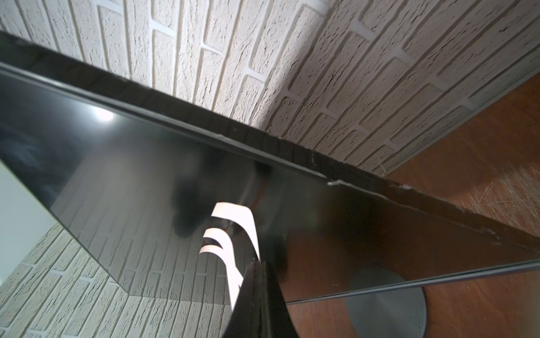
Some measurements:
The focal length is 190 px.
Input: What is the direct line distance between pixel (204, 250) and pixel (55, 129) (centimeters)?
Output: Around 12.4 cm, point to point.
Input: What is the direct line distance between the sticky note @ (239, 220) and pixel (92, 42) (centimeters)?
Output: Around 48.1 cm, point to point.
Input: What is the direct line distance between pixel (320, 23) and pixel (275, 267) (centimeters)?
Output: Around 34.0 cm, point to point.
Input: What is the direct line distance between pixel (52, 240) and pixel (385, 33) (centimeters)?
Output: Around 120.1 cm, point to point.
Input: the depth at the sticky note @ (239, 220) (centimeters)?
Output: Its depth is about 11.0 cm.
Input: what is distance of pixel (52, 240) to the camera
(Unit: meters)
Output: Maybe 0.738 m.
